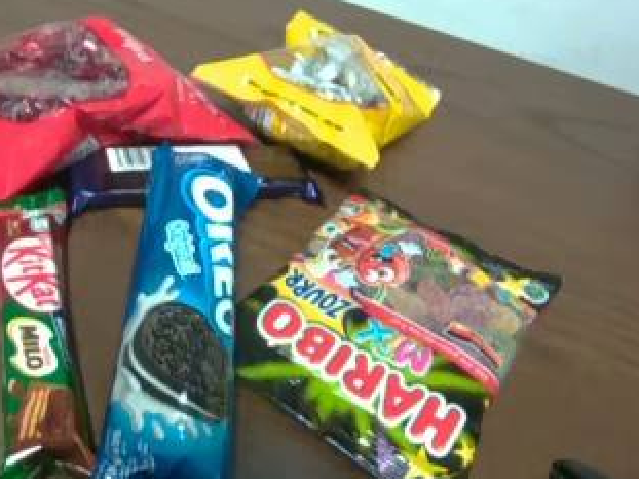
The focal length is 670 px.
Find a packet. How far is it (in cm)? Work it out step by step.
Location: (381, 329)
Endpoints: (256, 289), (492, 400)
Size in the image = √((492 − 256)² + (400 − 289)²) = 261 px
Physical size ≈ 11.2 cm
Distance = focal length × physical size / size in the image = 670 × 11.2 / 261 = 28.8 cm
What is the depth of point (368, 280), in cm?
31.5
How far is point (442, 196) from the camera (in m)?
0.407
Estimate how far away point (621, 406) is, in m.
0.315
